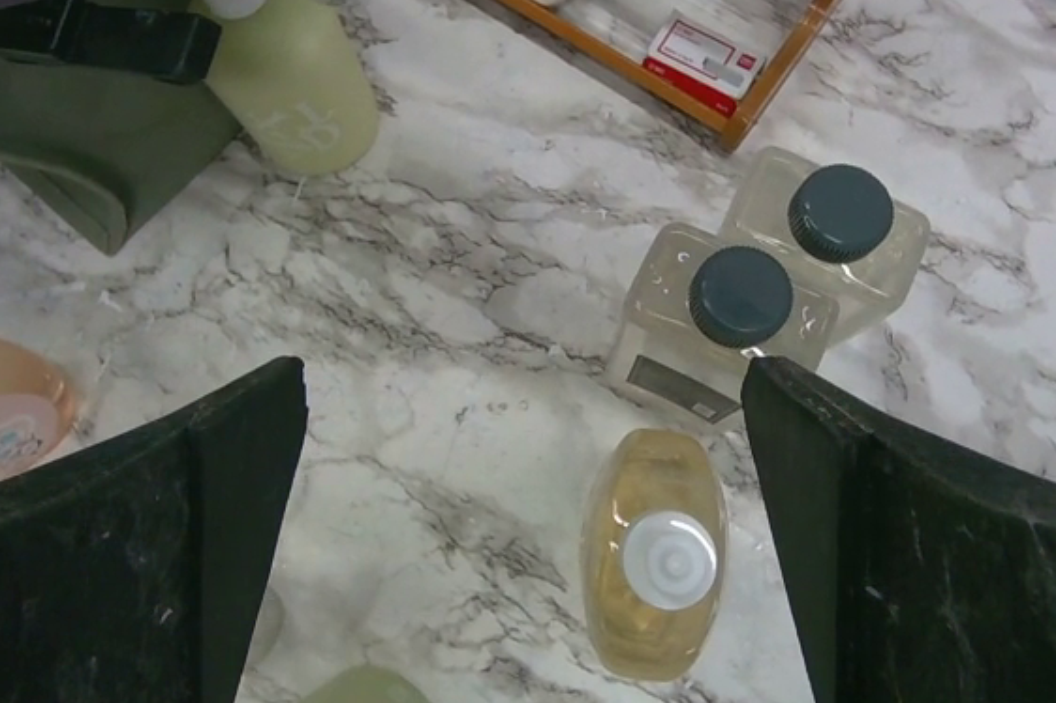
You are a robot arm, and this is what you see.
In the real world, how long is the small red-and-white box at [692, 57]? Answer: 0.067 metres.
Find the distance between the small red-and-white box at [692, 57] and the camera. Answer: 0.469 metres.
